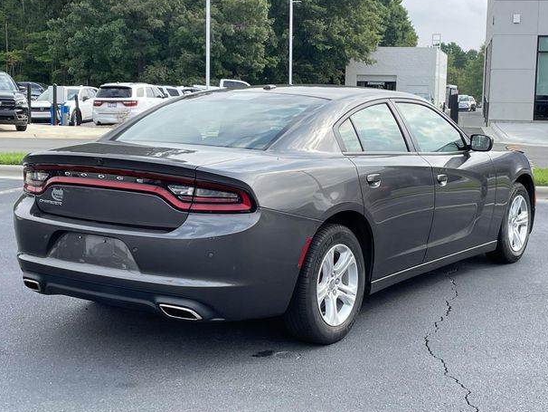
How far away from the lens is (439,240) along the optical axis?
17.6 feet

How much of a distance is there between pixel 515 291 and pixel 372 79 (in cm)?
5499

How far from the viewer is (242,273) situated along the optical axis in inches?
149

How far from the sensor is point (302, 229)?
4017 mm

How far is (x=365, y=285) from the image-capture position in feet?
15.6

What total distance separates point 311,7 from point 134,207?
50.7 meters

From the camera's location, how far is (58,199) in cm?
414

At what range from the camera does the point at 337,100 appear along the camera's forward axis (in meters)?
4.85

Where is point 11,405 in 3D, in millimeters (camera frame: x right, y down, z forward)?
(-1252, 948, 3489)

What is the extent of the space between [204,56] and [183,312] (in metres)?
43.8

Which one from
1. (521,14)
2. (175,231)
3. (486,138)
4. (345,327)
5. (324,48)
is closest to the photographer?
(175,231)

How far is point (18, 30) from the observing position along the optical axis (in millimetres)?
57400

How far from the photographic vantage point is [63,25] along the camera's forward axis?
47971 millimetres

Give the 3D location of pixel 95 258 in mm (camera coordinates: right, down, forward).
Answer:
(-965, 283, 3957)

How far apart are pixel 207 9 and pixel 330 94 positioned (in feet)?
86.2

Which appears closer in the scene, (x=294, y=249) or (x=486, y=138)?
(x=294, y=249)

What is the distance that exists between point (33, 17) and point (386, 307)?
55.2 meters

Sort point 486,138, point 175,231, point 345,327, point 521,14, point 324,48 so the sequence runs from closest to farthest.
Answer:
1. point 175,231
2. point 345,327
3. point 486,138
4. point 521,14
5. point 324,48

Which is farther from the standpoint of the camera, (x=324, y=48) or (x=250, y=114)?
(x=324, y=48)

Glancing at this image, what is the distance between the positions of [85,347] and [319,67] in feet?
171

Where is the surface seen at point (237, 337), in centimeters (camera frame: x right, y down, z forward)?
(-23, 81, 453)

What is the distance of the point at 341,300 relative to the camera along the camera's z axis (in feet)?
14.8
